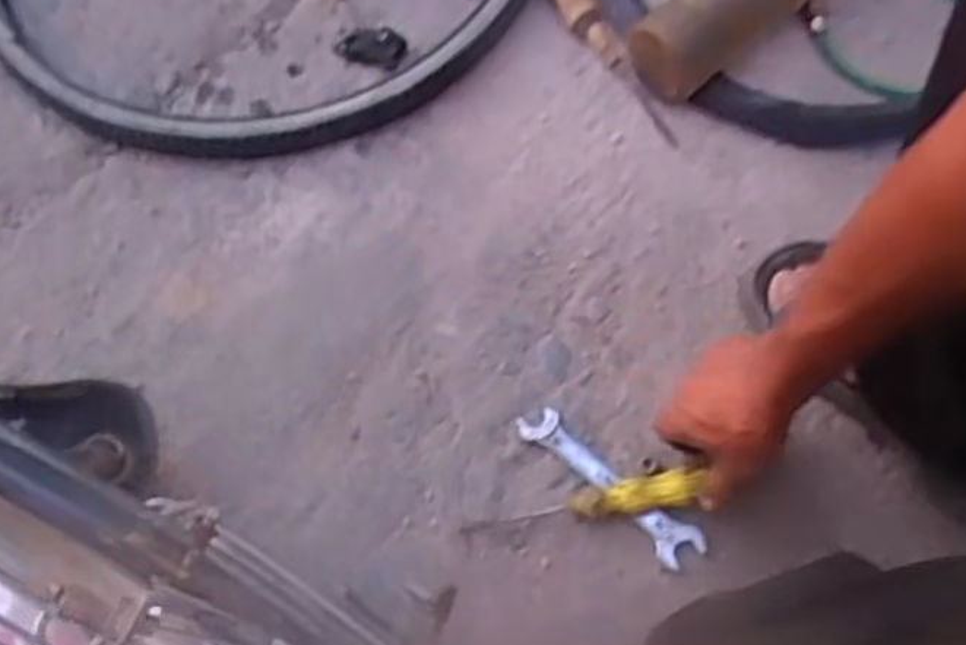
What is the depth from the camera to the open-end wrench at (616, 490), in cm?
75.0
